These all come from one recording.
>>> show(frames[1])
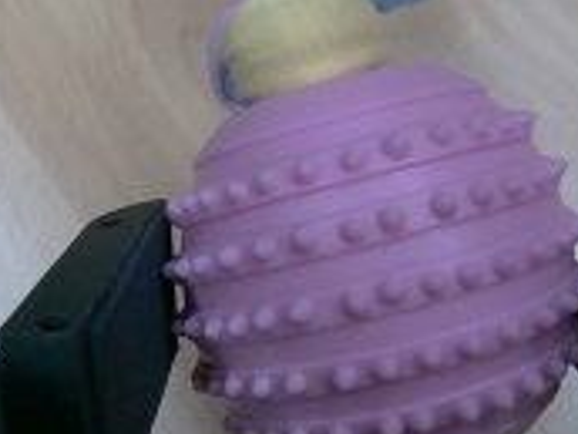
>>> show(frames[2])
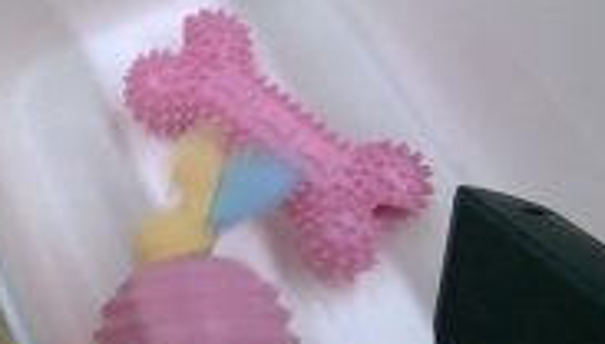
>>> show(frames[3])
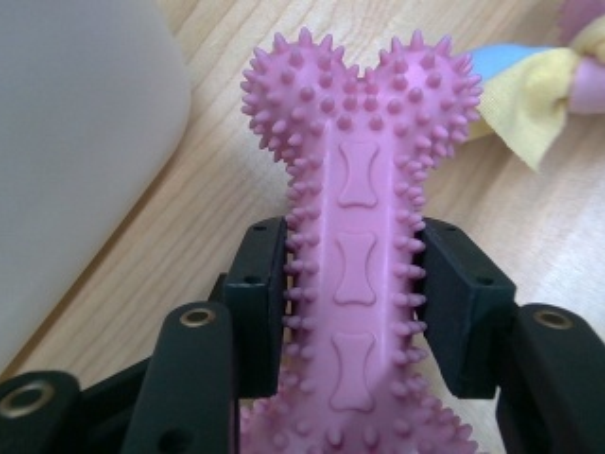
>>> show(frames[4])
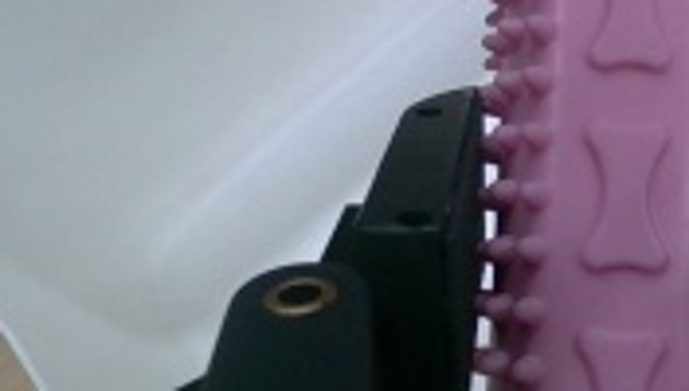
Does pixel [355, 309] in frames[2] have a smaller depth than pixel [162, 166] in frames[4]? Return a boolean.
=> True
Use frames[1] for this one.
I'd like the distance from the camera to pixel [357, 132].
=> 8.2 centimeters
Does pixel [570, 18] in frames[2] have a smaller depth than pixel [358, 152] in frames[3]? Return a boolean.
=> False
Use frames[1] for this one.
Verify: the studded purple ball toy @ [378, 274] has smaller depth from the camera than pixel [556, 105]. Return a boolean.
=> True
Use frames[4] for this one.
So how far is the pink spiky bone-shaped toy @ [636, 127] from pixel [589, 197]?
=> 0.8 centimeters
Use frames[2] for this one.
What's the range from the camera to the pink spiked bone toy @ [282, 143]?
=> 26.3 centimeters
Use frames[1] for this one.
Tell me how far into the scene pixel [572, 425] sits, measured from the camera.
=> 15.6 centimeters
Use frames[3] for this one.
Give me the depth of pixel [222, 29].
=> 16.0 centimeters
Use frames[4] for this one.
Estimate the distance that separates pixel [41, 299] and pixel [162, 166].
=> 6.2 centimeters
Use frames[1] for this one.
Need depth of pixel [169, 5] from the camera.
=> 18.3 centimeters
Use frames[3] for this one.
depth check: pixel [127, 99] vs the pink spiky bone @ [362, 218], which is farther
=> Pixel [127, 99]
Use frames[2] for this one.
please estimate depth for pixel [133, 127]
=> 28.5 centimeters
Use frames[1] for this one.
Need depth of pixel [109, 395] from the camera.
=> 7.4 centimeters
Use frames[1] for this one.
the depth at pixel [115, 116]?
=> 17.5 centimeters
